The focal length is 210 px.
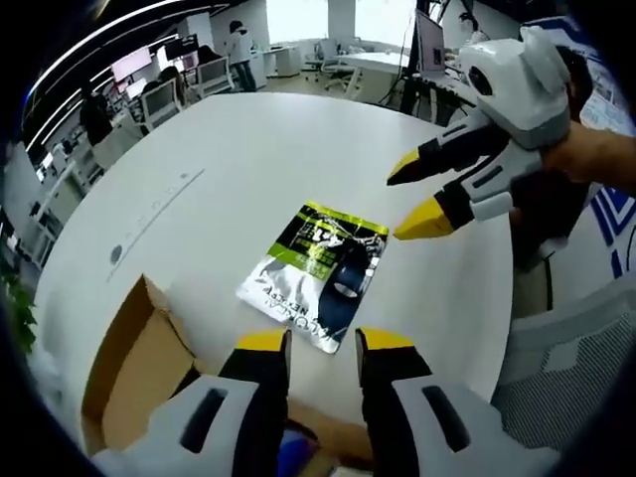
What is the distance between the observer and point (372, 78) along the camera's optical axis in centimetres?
197.9

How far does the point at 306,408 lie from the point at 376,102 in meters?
2.975

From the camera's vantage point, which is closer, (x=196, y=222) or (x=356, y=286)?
(x=356, y=286)

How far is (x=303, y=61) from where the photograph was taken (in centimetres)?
332.1

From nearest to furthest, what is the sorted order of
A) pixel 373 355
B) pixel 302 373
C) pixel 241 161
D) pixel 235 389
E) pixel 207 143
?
1. pixel 235 389
2. pixel 373 355
3. pixel 302 373
4. pixel 241 161
5. pixel 207 143

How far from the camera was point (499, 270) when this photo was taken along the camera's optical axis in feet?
0.721

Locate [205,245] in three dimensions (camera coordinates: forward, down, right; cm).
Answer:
(25.0, 1.2, -16.2)

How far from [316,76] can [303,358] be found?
176.24 inches

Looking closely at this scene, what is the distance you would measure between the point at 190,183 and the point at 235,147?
0.124 metres

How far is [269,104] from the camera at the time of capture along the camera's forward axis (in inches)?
21.06

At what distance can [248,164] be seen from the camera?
348 millimetres

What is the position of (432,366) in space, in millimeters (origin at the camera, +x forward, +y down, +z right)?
(165, 132, 109)

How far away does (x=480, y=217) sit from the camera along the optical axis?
0.341ft

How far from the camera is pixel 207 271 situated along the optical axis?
229mm

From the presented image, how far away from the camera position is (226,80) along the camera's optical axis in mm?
2086

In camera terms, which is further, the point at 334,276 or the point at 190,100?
the point at 190,100

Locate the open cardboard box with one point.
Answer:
[128,373]

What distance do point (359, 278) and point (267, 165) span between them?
0.249 metres
